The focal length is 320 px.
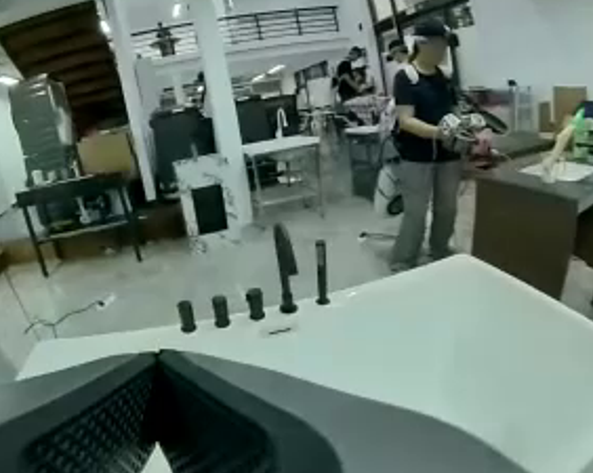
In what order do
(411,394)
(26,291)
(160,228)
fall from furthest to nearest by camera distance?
(160,228)
(26,291)
(411,394)

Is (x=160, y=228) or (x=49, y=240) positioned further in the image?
(x=160, y=228)

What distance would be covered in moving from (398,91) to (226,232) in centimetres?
171.8

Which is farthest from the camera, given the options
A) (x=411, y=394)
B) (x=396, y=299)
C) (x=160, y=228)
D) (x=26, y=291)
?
(x=160, y=228)

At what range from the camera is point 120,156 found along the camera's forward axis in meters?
2.634

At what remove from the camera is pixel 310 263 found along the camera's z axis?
2.478 metres

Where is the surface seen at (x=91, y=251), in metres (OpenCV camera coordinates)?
(-2.001, 0.195, 2.722)

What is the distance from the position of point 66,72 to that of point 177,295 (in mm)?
3383

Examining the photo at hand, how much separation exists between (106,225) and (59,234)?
0.469m

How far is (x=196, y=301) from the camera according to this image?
2046mm

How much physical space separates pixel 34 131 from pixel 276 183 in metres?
2.739

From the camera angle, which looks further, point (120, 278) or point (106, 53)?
point (106, 53)

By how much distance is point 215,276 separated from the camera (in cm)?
235.6

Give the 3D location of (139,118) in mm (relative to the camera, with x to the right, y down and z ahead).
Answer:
(-1555, -1236, 2862)

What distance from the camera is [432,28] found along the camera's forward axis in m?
1.571

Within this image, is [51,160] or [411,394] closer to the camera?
[411,394]

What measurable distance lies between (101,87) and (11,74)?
150.0 centimetres

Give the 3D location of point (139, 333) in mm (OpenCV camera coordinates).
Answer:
(-433, 297, 837)

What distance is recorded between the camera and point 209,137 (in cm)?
331.1

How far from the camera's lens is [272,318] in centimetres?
93.1

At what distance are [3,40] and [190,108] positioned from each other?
237.0 centimetres

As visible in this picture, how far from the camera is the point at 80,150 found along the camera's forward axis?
8.008 ft

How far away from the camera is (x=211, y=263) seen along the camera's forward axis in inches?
100.06
